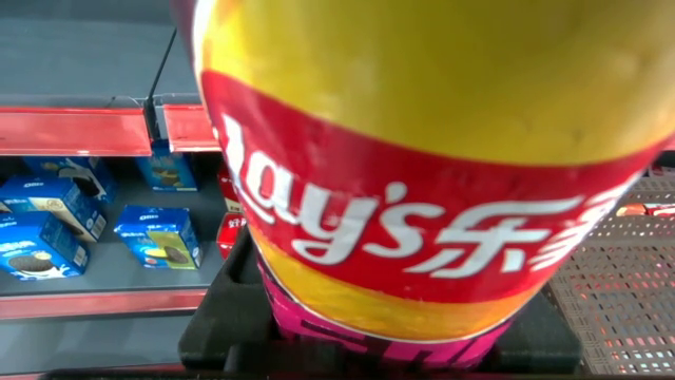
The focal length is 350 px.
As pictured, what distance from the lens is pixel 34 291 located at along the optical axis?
0.41 m

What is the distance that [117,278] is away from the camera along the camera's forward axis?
0.43 metres

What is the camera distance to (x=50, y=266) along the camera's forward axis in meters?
0.40

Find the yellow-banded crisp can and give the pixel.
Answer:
[422,190]

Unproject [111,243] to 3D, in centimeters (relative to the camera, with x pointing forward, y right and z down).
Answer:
(45.1, -29.7, 7.2)

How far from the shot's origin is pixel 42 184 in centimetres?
37.6

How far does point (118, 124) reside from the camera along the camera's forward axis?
0.24 m

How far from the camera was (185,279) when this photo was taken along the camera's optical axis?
438mm

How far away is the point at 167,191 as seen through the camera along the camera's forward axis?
19.55 inches

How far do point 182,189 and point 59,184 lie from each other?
14.7cm

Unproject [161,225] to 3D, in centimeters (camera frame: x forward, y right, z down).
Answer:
(38.8, -19.7, 4.1)

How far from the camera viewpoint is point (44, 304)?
0.41 meters

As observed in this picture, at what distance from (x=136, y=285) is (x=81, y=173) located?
15.5 cm
